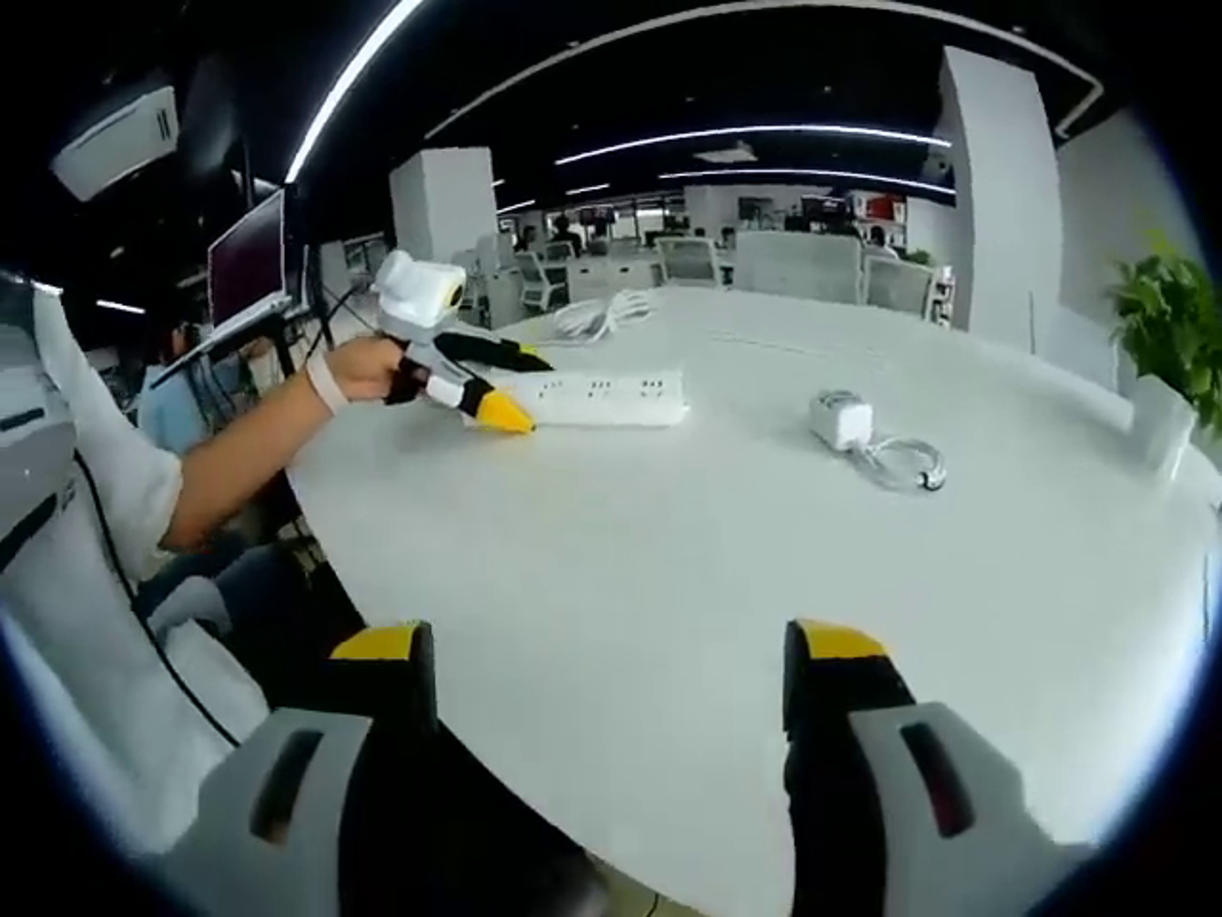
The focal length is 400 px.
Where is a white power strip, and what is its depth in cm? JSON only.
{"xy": [558, 400], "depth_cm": 34.0}
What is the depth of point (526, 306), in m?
3.52
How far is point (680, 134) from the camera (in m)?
3.71
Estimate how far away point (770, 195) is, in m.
4.19
